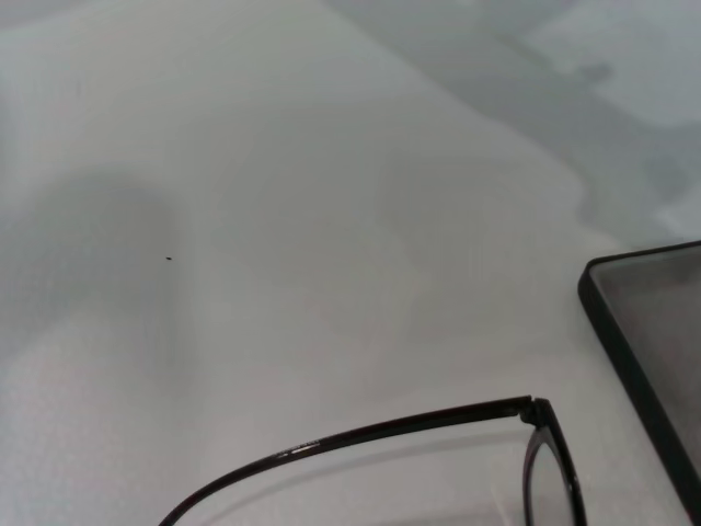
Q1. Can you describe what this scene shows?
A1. A pale, slightly shiny surface fills most of the view, with soft grey shadows or reflections across it. A pair of dark-framed glasses is partly visible at the bottom, and part of a flat grey object with a black edge shows at the right. There is also a tiny dark speck on the surface toward the left.

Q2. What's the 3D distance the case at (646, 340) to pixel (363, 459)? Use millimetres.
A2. Approximately 122 millimeters.

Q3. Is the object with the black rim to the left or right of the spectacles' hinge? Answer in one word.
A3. Right

